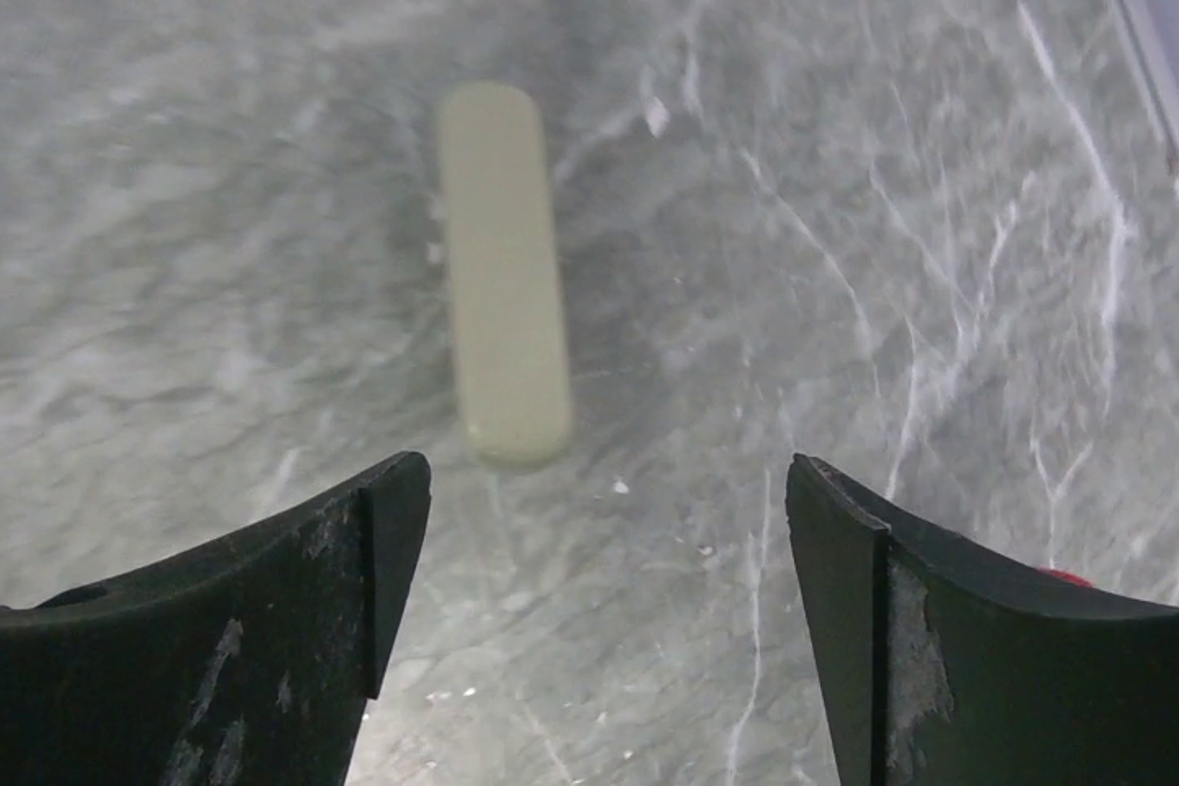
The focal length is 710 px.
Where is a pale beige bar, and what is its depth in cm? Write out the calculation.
Pixel: (496, 205)
Edge pixels: (485, 83), (520, 463)
Size in pixels = √((520 - 485)² + (463 - 83)²) = 382 px
Actual size ≈ 10.3 cm
Depth = focal length × actual size / size in pixels = 710 × 10.3 / 382 = 19.1 cm
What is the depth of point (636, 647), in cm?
23.4
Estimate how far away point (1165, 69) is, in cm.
28.9
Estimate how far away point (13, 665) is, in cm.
5.3
